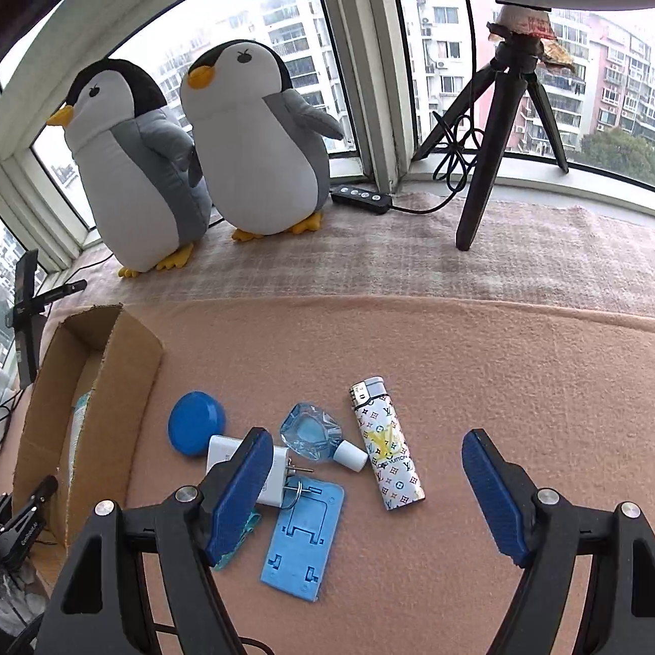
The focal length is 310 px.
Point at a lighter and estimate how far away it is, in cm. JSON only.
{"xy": [385, 444], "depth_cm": 17.3}
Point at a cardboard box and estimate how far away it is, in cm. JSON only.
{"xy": [111, 355], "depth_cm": 18.1}
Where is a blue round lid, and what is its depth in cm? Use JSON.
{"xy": [198, 417], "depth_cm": 19.8}
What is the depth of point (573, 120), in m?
0.22
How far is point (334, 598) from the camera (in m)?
0.14
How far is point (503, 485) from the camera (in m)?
0.07
